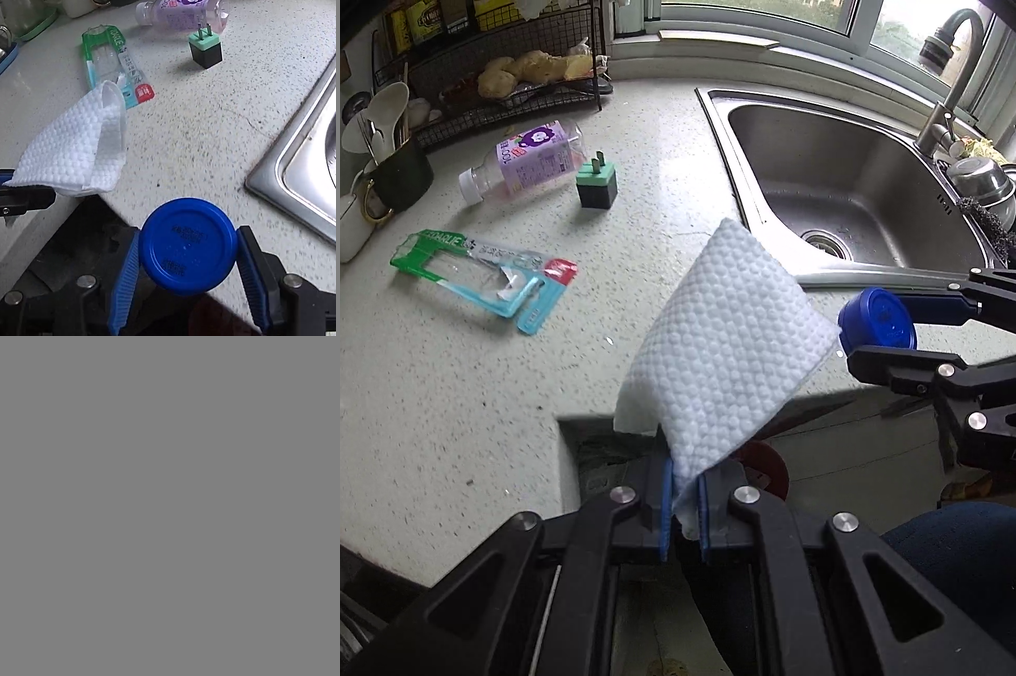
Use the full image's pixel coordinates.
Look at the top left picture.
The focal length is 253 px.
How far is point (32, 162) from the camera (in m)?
0.137
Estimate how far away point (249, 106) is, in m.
0.249
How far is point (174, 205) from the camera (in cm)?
11.3
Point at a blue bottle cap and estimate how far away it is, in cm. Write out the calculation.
Pixel: (188, 244)
Opposite edges: (144, 223), (231, 269)
Size in pixels = sqrt((231 - 144)**2 + (269 - 223)**2) = 98 px
True size ~ 4.4 cm
Distance from the camera = focal length * true size / size in pixels = 253 * 4.4 / 98 = 11.4 cm
